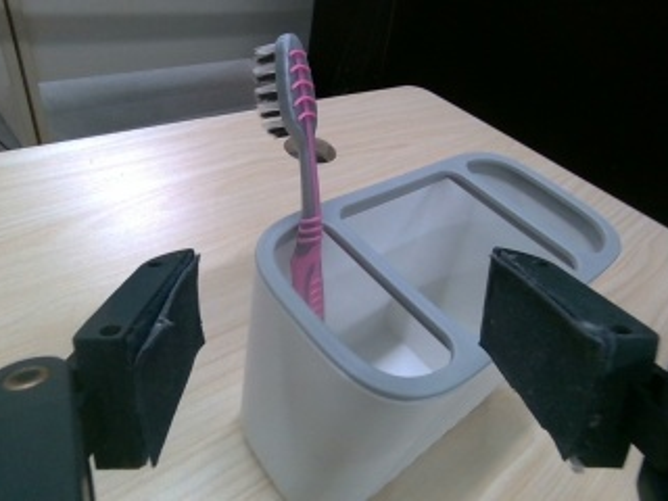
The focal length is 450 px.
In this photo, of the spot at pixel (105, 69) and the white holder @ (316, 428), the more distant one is the spot at pixel (105, 69).
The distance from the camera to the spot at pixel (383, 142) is 46.3 cm.
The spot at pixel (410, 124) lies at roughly 51.0 cm from the camera.
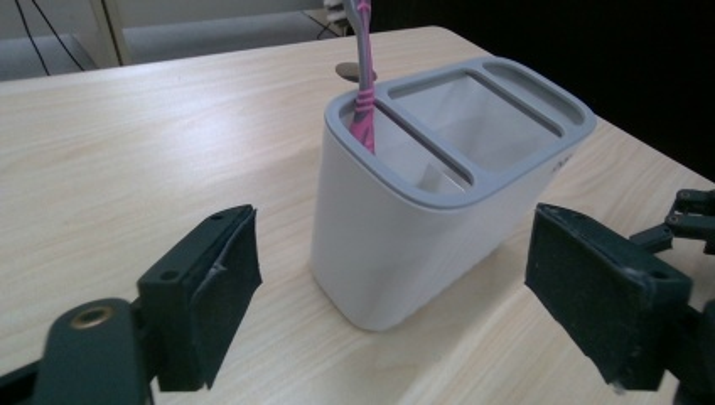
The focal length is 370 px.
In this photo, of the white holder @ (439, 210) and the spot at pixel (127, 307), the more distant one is the white holder @ (439, 210).
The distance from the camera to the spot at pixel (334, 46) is 46.0 cm.
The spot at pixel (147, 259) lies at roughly 21.3 cm from the camera.
